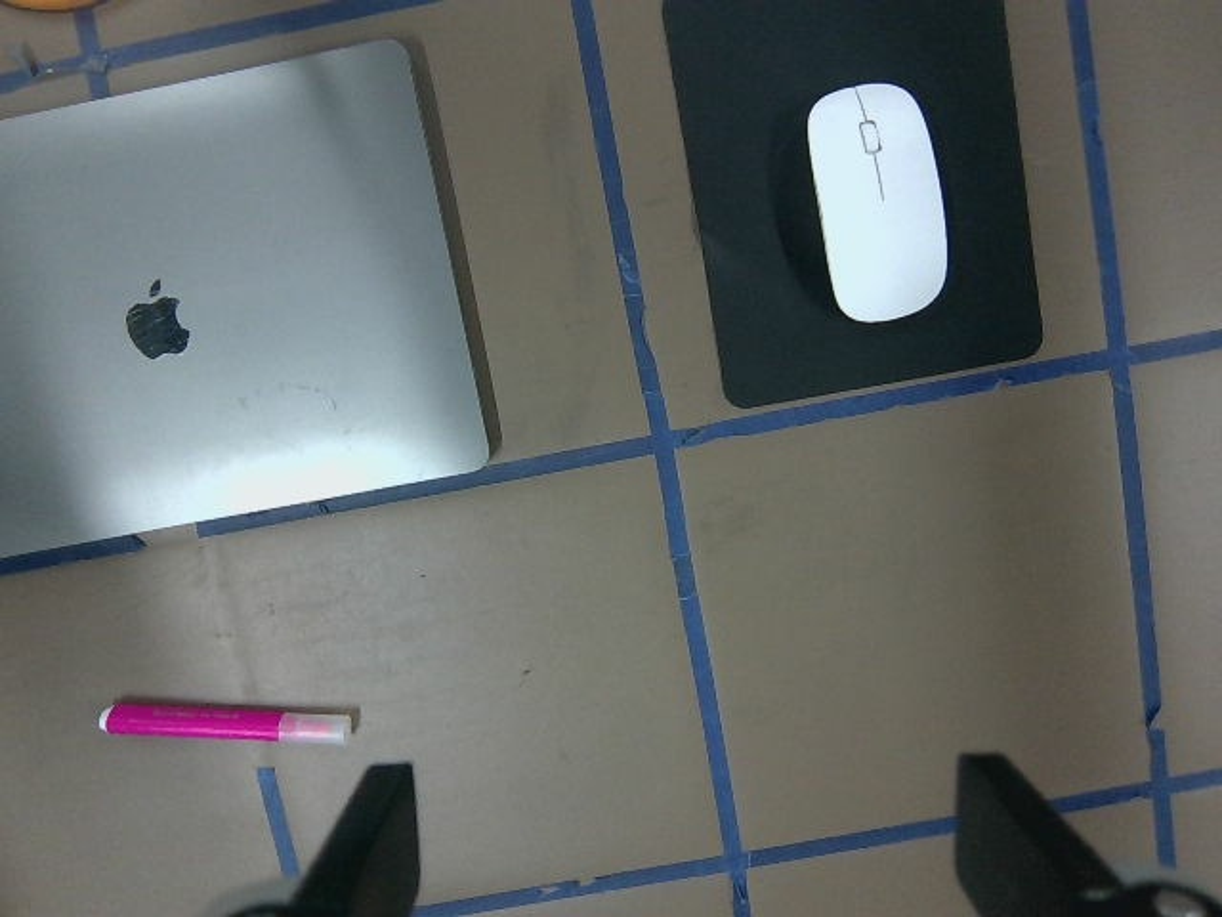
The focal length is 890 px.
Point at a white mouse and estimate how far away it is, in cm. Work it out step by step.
Location: (867, 134)
Edges: (860, 87), (899, 317)
Size in the image = √((899 − 860)² + (317 − 87)²) = 233 px
Real size ≈ 11.0 cm
Depth = focal length × real size / size in the image = 890 × 11.0 / 233 = 42.0 cm
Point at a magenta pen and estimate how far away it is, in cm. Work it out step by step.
Location: (243, 725)
Edges: (100, 717), (349, 729)
Size in the image = √((349 − 100)² + (729 − 717)²) = 249 px
Real size ≈ 13.5 cm
Depth = focal length × real size / size in the image = 890 × 13.5 / 249 = 48.3 cm
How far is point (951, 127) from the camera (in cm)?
43.8
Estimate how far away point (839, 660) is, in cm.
47.9
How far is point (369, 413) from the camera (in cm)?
45.2
